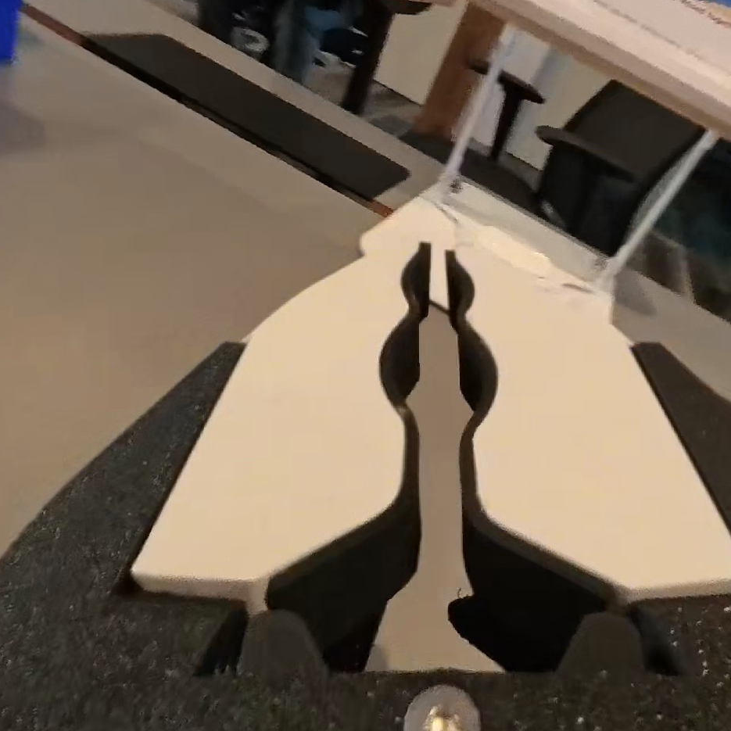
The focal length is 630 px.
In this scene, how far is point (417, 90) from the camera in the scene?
12.359ft

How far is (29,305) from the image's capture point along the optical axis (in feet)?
0.82

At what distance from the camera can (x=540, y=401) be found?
8.3 centimetres

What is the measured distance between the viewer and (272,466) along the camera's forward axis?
7.9cm

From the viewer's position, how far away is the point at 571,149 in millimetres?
1164

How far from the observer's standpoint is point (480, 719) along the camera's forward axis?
52 mm

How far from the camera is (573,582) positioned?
0.214 ft

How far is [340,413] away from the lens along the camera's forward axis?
85 millimetres

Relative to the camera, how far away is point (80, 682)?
62mm
